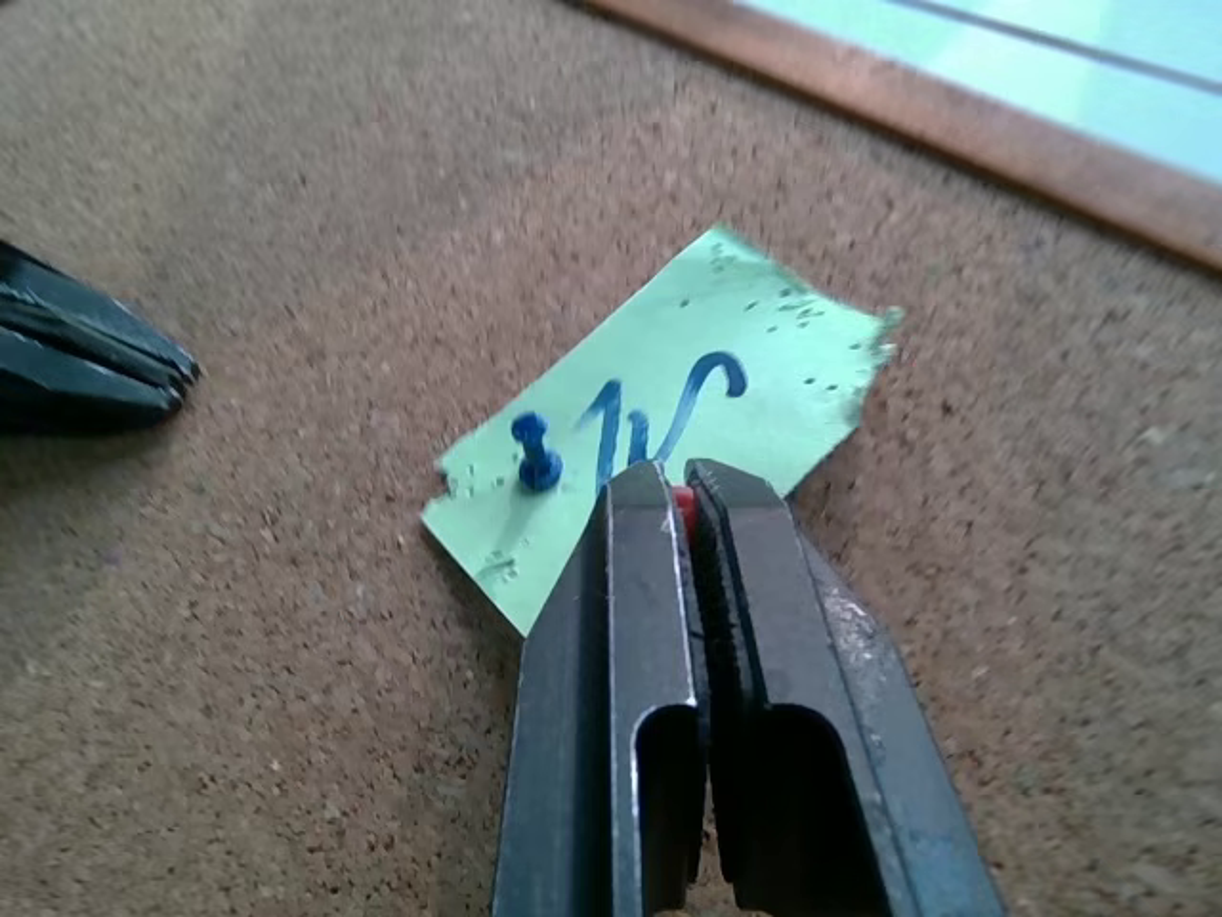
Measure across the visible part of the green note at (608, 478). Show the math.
Actual span ≈ 7.8 cm
Edges: (482, 585), (823, 297)
Apparent span = √((823 - 482)² + (585 - 297)²) = 446 px
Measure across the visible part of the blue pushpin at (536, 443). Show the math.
Actual span ≈ 1.3 cm
Edges: (531, 414), (544, 489)
Apparent span = √((544 - 531)² + (489 - 414)²) = 76 px
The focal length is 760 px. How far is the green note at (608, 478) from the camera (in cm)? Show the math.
Depth = focal length × actual span / apparent span = 760 × 7.8 / 446 = 13.3 cm
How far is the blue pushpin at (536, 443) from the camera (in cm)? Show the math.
Depth = focal length × actual span / apparent span = 760 × 1.3 / 76 = 13.0 cm
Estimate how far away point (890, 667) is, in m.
0.063
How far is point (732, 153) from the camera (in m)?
0.156
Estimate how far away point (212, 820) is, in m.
0.107
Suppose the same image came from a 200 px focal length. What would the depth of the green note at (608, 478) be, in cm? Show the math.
Depth = focal length × actual span / apparent span = 200 × 7.8 / 446 = 3.5 cm
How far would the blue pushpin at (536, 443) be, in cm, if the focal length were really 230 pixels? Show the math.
Depth = focal length × actual span / apparent span = 230 × 1.3 / 76 = 3.9 cm
